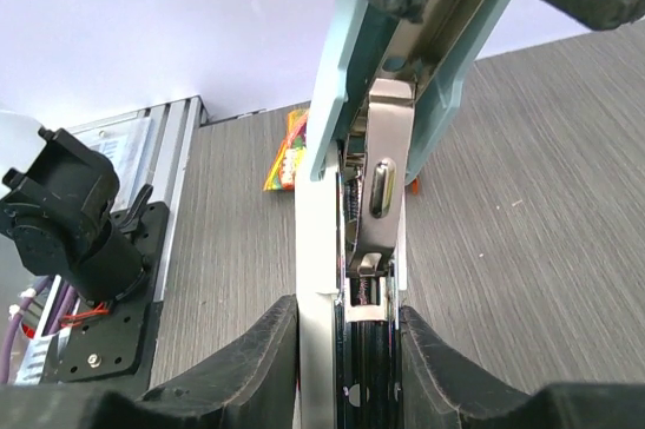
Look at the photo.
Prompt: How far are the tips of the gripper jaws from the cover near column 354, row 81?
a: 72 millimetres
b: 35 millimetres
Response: a

